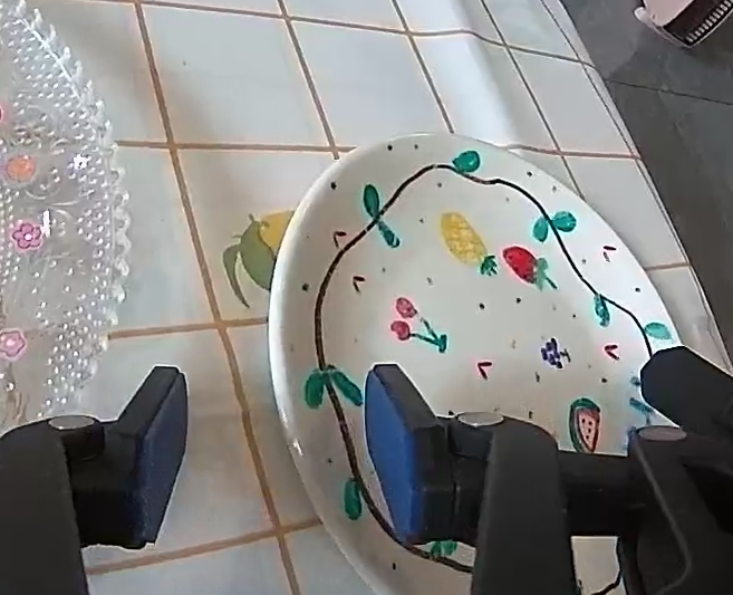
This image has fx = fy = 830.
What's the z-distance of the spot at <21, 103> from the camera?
16.9 cm

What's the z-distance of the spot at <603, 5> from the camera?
129.6 cm

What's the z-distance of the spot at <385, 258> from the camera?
20.7 cm

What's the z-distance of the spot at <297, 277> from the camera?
18.0 cm

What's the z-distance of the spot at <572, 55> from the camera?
32.6 cm

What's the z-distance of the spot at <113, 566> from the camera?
14.7 cm

